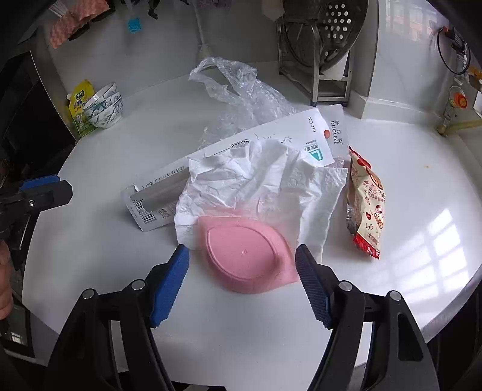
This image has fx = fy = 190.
[request] In the camera's frame, with x right, y down, z forward, what is the (x, y, z) position of the crumpled tissue in centimeters?
[reply] (1.1, -1.4, 14.5)
[request] I need the 3D location of the snack pack in the camera's coordinate frame (x right, y down, z forward). What is it in centimeters?
[reply] (10.9, 0.0, 13.6)
[request] Express the location of the long white card relative to the camera as a 3D vector in centimeters, with the axes being x right, y down, z forward.
[reply] (4.0, -6.1, 14.4)
